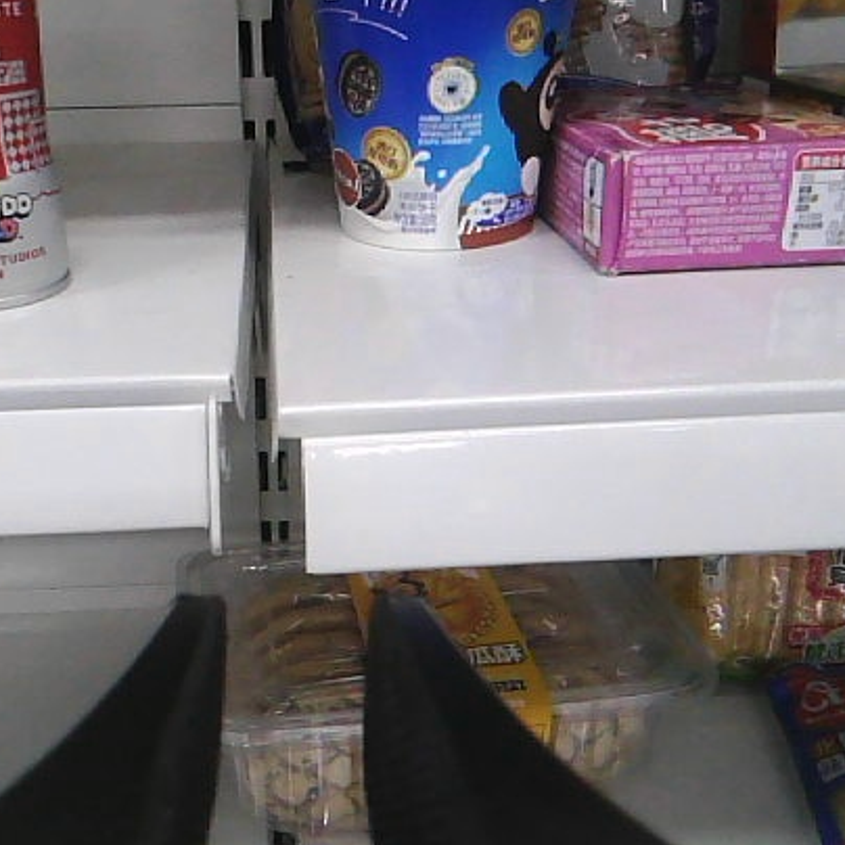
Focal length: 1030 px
Prompt: To close the horizontal gap between the blue printed cup and the gripper by moving only the blue printed cup, should it be shifted right or left?
Response: left

Prompt: From the camera's view, if a tape measure were pulled out from the gripper to reach the blue printed cup, which way would it extend, left or right?
Response: right

Prompt: Would the pink box located at (733, 187) appear on the left or right if this photo were shown mirrored?
Response: left

